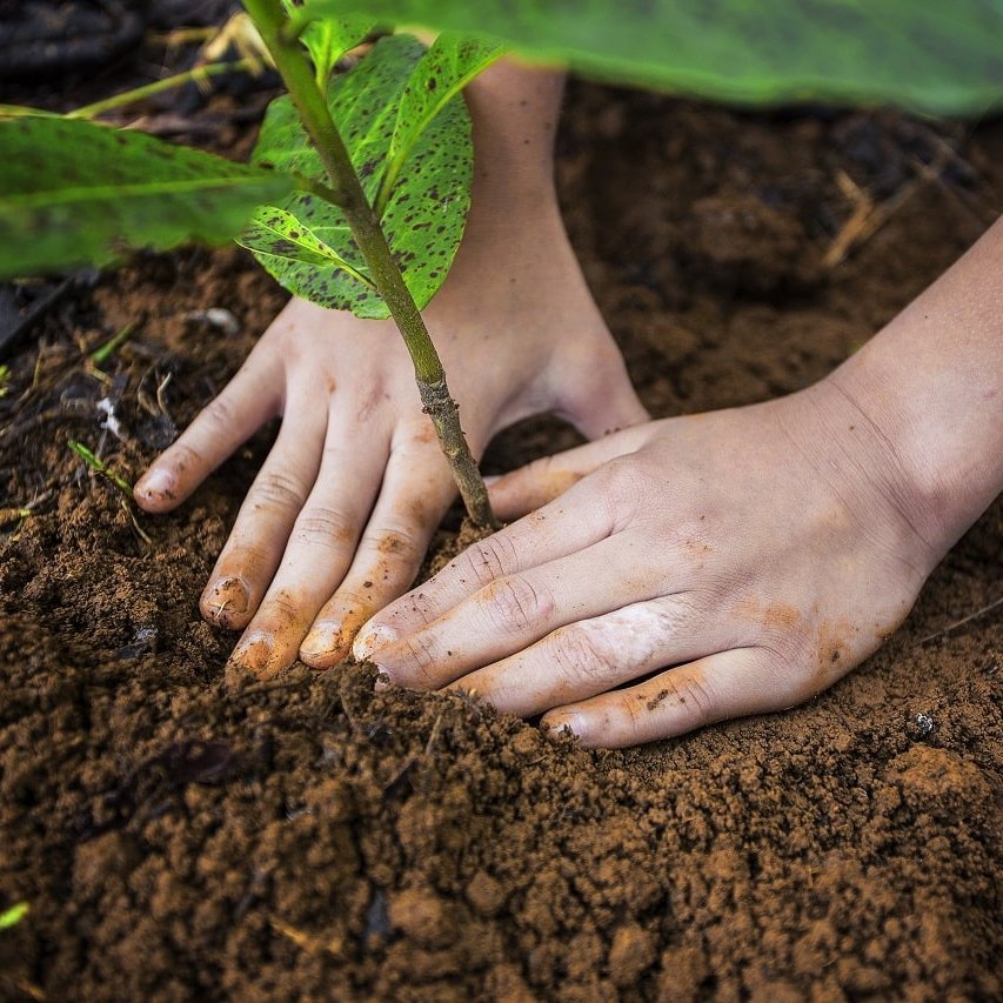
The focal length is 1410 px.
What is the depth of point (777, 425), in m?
0.378
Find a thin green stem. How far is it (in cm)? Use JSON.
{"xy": [158, 87], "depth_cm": 48.3}
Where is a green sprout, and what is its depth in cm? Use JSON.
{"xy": [113, 480], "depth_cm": 37.4}
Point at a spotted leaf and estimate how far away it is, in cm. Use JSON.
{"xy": [370, 153], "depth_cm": 34.8}
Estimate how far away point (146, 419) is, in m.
0.394
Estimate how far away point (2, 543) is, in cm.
36.0
